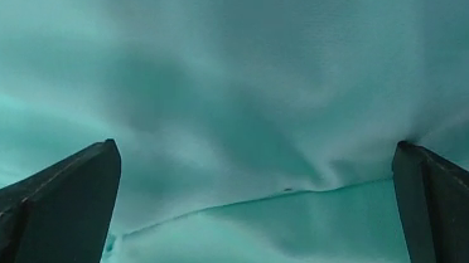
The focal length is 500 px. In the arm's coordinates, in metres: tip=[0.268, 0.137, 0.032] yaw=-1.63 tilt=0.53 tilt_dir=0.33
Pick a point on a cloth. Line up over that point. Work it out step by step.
Cloth: pixel (256, 71)
Going straight down, the gripper lands at: (261, 147)
Offset right in the image ≈ -0.002 m
Offset up in the image ≈ 0.025 m
Image right, in the arm's axes = (cos(yaw), sin(yaw)) = (cos(-1.63), sin(-1.63)) = (-0.059, -0.998)
Image up, in the arm's axes = (-sin(yaw), cos(yaw)) = (0.998, -0.059)
Move = offset right × image right + offset up × image up = -0.002 × (-0.059, -0.998) + 0.025 × (0.998, -0.059) = (0.025, 0.001) m
Goal = tip + move = (0.268, 0.137) + (0.025, 0.001) = (0.293, 0.138) m
Distance to move = √(0.025² + 0.001²) = 0.025 m
Lined up before the move (within 0.02 m)? 0.025 ≥ 0.02, so no
